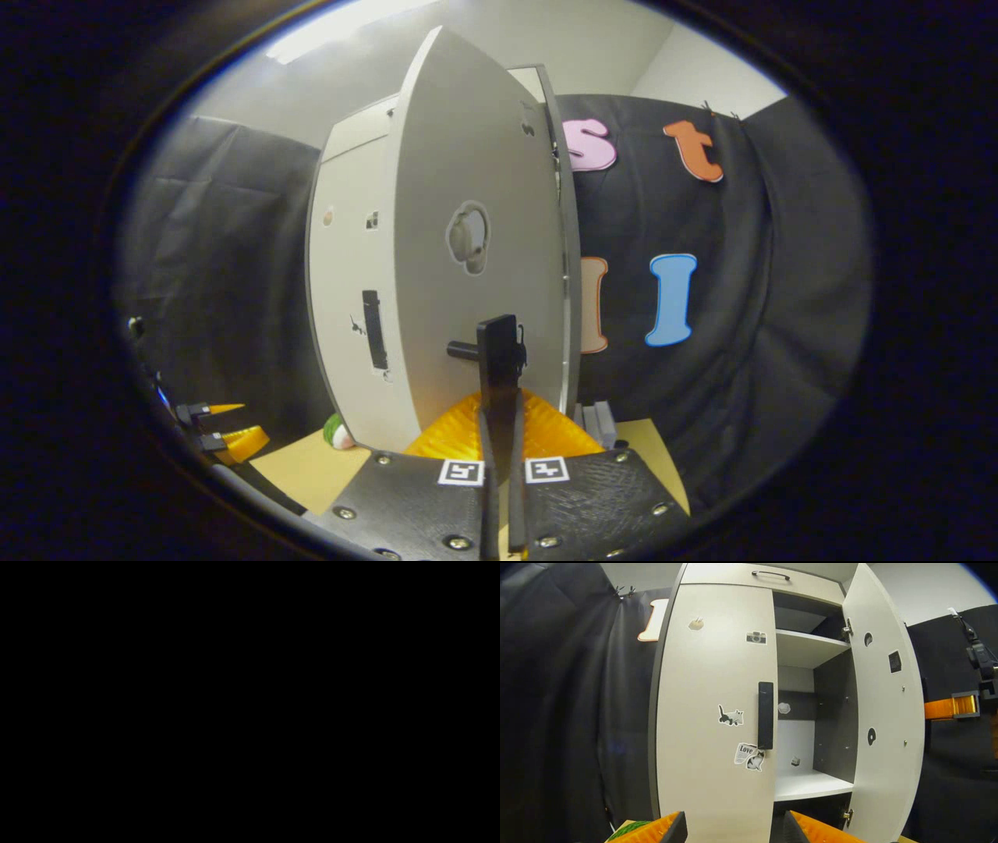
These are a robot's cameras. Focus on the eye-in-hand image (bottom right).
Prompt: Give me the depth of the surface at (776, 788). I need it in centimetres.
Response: Its depth is about 46.3 cm.

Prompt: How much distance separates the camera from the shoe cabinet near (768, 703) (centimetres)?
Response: 37.9 cm.

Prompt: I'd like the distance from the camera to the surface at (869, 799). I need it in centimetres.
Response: Approximately 36.7 cm.

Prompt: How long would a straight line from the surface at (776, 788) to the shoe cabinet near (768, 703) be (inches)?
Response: Straight line: 10.1 in.

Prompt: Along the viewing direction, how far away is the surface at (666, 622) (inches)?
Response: Estimated at 15.7 in.

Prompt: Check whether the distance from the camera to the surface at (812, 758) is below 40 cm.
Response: no

